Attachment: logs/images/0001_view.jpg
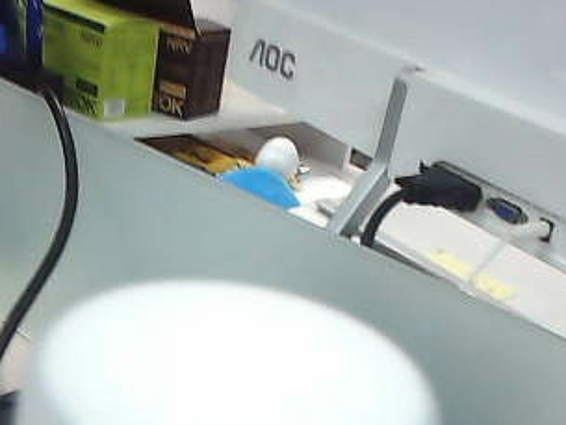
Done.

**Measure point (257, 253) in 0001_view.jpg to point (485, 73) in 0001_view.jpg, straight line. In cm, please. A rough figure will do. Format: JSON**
{"answer_cm": 19}

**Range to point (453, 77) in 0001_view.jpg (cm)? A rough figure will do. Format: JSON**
{"answer_cm": 54}

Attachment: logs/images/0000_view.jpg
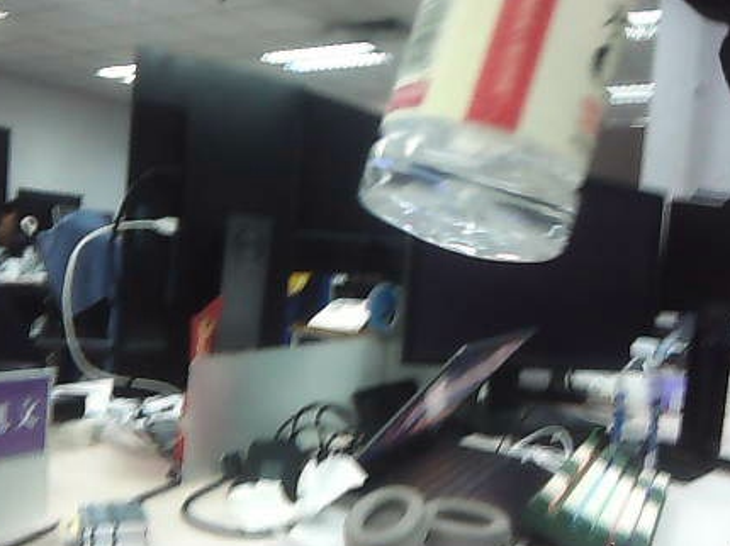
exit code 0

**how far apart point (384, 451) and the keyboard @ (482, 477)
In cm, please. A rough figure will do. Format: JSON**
{"answer_cm": 14}

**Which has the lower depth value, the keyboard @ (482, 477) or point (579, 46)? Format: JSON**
{"answer": "point (579, 46)"}

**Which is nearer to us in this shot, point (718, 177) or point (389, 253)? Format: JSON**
{"answer": "point (389, 253)"}

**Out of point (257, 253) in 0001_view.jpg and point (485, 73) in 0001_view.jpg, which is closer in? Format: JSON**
{"answer": "point (257, 253) in 0001_view.jpg"}

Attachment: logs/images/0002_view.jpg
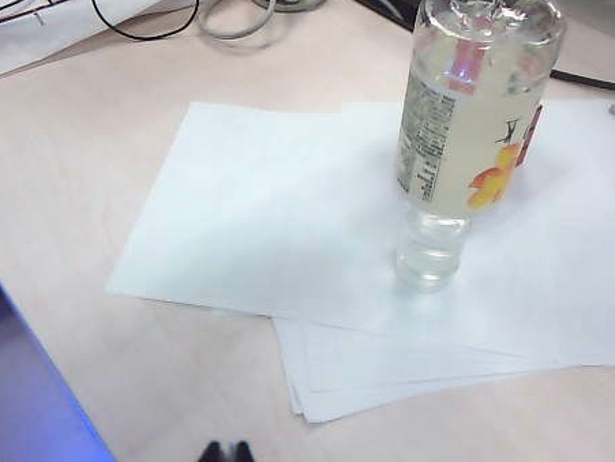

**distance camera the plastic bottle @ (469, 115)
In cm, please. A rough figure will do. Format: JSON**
{"answer_cm": 29}

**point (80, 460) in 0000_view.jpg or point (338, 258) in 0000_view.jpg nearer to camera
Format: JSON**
{"answer": "point (80, 460) in 0000_view.jpg"}

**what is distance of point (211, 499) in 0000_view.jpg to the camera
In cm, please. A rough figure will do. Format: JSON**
{"answer_cm": 92}

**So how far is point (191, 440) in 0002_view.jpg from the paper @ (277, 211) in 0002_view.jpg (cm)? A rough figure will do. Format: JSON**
{"answer_cm": 18}

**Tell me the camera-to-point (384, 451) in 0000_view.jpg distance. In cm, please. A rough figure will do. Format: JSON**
{"answer_cm": 99}

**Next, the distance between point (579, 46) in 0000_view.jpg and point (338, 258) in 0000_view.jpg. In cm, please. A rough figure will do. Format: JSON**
{"answer_cm": 117}

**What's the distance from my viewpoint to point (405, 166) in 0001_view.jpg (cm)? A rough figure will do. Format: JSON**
{"answer_cm": 55}

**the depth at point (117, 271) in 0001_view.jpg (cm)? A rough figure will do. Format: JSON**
{"answer_cm": 49}

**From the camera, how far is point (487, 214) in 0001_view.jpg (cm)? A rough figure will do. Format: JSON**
{"answer_cm": 51}

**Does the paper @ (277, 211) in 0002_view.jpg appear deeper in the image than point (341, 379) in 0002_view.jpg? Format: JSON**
{"answer": true}

